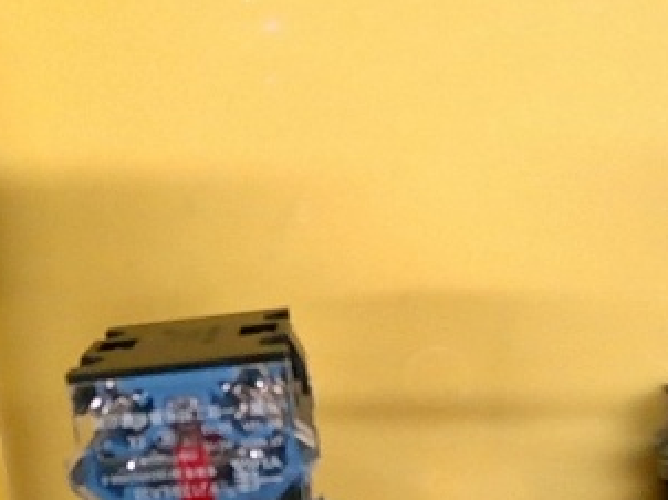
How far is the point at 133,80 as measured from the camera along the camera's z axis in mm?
186

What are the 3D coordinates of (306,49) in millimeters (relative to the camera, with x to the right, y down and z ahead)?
(-6, -43, 186)

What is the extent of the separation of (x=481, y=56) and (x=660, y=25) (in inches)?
1.49

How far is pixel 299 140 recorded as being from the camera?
0.629 feet

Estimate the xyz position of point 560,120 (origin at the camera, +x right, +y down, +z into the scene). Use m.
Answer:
(0.049, -0.028, 0.194)

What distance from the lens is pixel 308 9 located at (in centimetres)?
18.4

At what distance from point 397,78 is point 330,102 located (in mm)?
15

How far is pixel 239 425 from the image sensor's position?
0.405 ft

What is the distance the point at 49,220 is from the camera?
19.3 cm

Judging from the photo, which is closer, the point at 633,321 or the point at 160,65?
the point at 160,65

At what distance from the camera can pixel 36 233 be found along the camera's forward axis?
19.4 cm

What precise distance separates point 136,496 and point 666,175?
0.138 metres

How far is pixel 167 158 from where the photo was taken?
0.191 meters

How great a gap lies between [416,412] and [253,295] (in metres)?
0.050

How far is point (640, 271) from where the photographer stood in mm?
205

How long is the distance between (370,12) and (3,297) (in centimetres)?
10.7

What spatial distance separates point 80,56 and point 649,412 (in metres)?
0.159

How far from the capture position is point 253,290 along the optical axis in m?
0.201

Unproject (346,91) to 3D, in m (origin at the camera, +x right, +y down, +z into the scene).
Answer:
(0.002, -0.035, 0.189)

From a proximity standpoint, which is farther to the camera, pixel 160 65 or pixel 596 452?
pixel 596 452

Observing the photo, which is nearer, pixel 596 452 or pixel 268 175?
pixel 268 175
